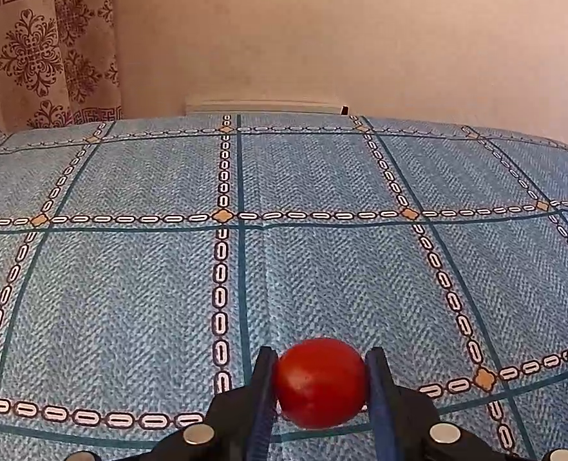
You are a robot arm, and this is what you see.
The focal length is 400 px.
Check: the blue patterned tablecloth at pixel x=130, y=290 nearer than 330 millimeters to camera? Reply YES or NO. YES
Please compute the straight-line distance between the small red tomato at pixel x=321, y=384 and the blue patterned tablecloth at pixel x=130, y=290. [millimeters] roughly 135 millimeters
Estimate the camera's range to the small red tomato at pixel x=321, y=384. [millimeters] roughly 100 millimeters
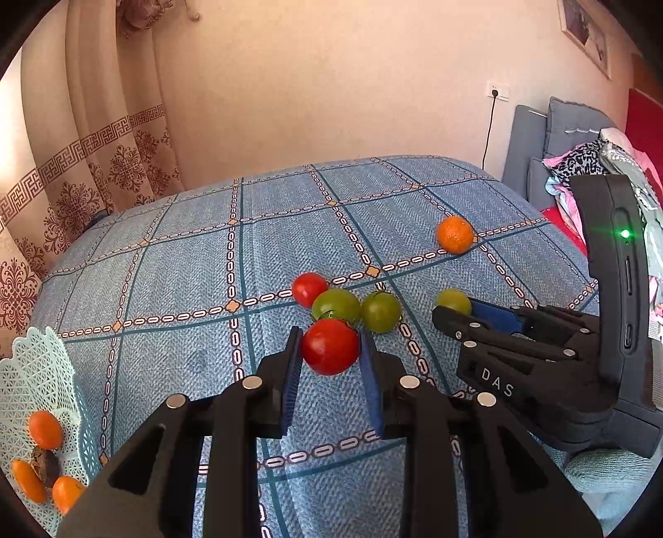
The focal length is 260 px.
Check: point x=376, y=416 nearer than 100 millimeters to camera? Reply YES or NO. YES
Please compute the straight-line distance between the red tomato at pixel x=330, y=346 and point x=343, y=268. [millimeters] roughly 129 millimeters
Estimate the camera's range to the red tomato at pixel x=330, y=346. [millimeters] roughly 106 millimeters
